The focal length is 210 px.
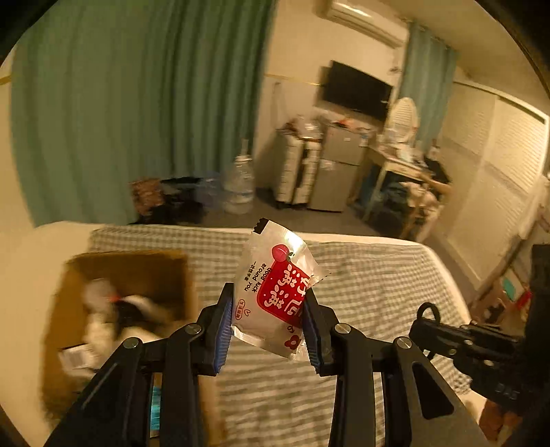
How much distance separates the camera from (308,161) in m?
1.59

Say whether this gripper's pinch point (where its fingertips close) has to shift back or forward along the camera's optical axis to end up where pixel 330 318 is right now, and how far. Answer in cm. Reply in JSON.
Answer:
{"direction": "back", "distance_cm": 2.9}

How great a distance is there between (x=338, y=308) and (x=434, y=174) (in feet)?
6.99

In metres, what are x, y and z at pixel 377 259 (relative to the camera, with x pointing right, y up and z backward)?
(0.310, -0.069, -0.539)

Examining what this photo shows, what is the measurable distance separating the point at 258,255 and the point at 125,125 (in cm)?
147.9

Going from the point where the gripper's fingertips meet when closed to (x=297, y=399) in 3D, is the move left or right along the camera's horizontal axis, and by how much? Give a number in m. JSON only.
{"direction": "right", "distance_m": 0.050}

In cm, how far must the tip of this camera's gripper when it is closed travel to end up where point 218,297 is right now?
30.4

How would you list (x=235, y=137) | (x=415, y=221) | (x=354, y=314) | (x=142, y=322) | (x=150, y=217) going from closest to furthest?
1. (x=142, y=322)
2. (x=354, y=314)
3. (x=150, y=217)
4. (x=415, y=221)
5. (x=235, y=137)

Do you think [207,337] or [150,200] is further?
[150,200]

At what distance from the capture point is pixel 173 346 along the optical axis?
0.08 m

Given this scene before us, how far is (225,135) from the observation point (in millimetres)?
1783

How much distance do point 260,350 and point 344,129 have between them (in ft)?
5.62

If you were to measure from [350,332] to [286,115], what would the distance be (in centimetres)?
197.0

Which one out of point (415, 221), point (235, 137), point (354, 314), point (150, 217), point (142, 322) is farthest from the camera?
point (235, 137)

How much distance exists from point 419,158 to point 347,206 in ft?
3.35

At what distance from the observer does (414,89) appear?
1427 mm

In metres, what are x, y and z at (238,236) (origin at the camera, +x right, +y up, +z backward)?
(-0.074, -0.004, -0.524)

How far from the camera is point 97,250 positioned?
412 millimetres

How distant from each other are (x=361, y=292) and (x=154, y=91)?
1.95 meters

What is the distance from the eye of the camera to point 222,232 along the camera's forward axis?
0.52 metres

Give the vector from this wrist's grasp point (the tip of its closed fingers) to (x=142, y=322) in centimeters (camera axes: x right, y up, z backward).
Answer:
(-20.6, -10.9, -15.4)

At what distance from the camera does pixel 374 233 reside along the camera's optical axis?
5.844ft

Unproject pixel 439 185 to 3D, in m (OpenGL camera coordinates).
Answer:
(1.306, 0.374, -1.184)

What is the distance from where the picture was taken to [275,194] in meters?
1.85

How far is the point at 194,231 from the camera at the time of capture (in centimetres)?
51.1

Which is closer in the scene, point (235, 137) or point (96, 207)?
point (96, 207)

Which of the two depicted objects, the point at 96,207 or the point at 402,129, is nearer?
the point at 96,207
